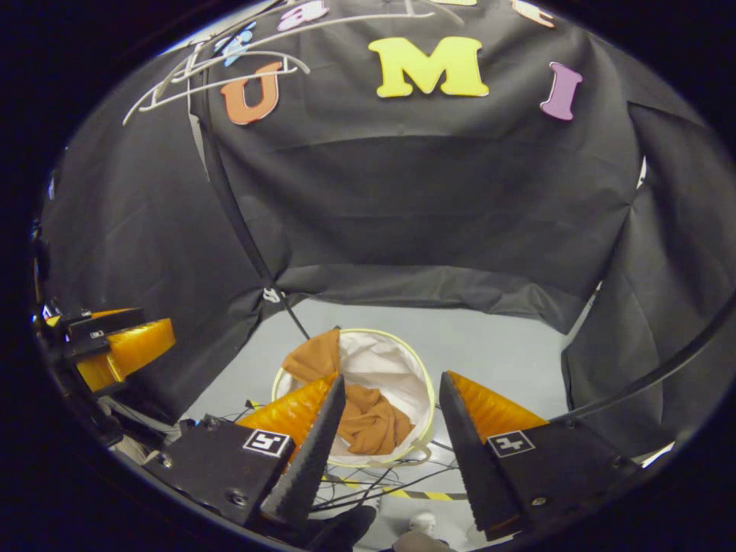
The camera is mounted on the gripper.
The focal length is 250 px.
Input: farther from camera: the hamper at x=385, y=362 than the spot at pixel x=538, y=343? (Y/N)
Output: N
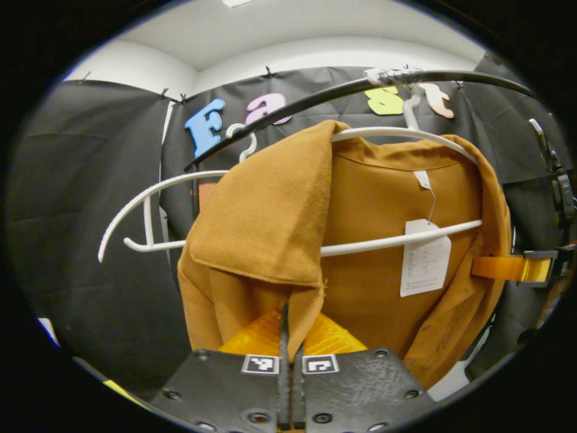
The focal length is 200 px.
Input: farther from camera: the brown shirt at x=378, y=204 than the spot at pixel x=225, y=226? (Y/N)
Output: Y
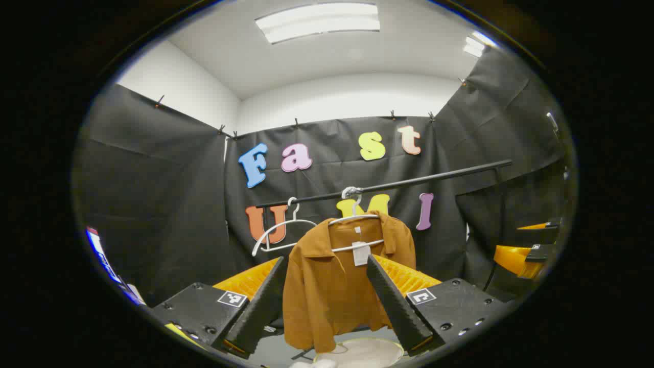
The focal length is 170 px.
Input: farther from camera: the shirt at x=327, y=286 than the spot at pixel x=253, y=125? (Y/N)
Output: N
